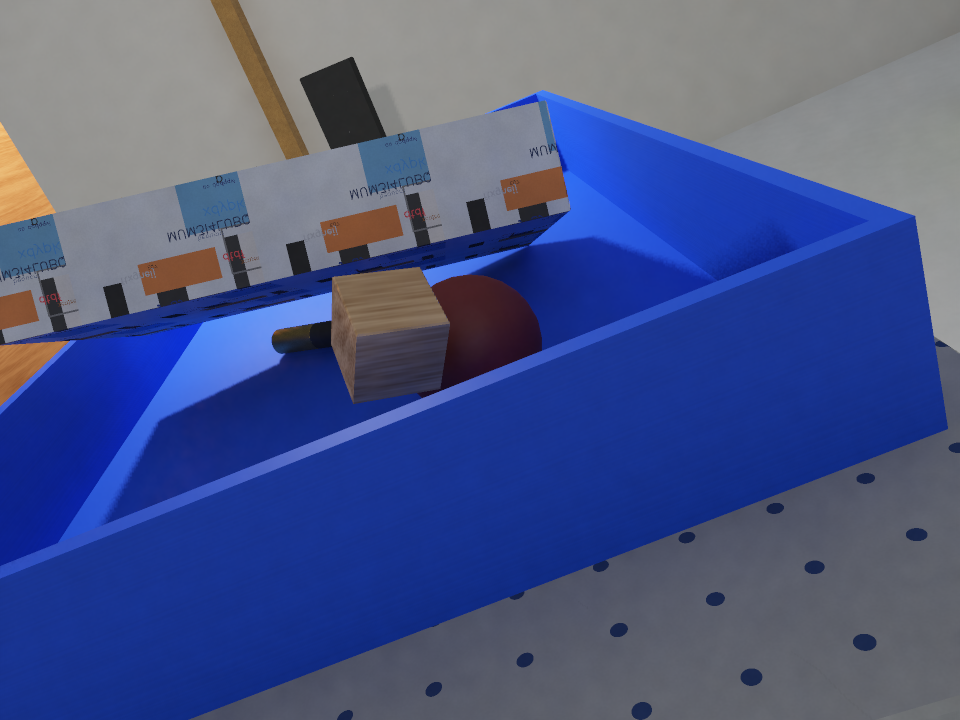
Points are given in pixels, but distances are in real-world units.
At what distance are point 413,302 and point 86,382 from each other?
1.048 ft

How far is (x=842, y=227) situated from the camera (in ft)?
0.83

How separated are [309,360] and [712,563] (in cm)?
36.2

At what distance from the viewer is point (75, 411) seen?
1.621ft

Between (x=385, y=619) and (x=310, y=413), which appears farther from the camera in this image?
(x=310, y=413)

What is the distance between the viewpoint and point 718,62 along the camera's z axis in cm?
359.2

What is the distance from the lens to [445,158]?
38.7 cm

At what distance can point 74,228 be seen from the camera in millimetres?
381

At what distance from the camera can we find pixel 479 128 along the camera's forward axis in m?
0.39

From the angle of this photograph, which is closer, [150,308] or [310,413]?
[150,308]

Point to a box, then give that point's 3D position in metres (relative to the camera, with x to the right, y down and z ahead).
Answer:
[282, 230], at (-0.097, -0.064, 0.386)

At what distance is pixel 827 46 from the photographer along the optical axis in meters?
3.68

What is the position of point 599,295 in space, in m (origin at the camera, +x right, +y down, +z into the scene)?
(0.069, -0.037, 0.454)

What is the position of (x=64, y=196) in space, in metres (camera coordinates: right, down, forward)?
(-1.690, -0.665, 3.198)

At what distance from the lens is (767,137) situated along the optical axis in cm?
343.3

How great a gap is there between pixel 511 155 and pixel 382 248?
7.9 cm

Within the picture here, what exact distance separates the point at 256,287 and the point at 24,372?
66.4 centimetres

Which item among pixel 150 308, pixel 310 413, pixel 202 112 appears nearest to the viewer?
pixel 150 308
